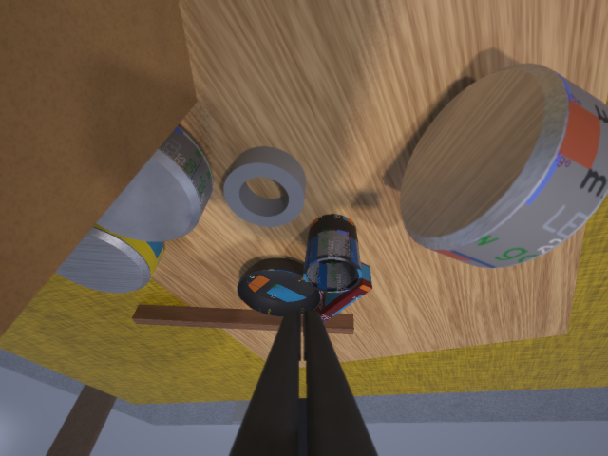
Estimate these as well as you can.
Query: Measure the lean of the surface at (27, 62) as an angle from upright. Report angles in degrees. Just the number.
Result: 0
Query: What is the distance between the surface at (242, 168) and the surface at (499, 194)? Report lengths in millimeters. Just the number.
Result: 128
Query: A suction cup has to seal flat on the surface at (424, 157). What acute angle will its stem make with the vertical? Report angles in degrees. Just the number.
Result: 90
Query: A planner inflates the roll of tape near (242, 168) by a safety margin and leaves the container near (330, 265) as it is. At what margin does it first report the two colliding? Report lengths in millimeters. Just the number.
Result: 21
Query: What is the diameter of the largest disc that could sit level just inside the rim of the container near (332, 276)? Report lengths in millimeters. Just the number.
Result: 36
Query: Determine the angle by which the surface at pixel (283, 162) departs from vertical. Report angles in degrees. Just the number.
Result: 0
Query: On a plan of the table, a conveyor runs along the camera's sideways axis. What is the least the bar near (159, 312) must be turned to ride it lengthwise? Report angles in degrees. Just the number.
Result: 2
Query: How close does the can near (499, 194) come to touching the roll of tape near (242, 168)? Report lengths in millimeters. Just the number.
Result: 57
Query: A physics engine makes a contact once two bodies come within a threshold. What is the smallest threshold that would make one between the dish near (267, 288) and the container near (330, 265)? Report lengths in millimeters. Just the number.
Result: 22
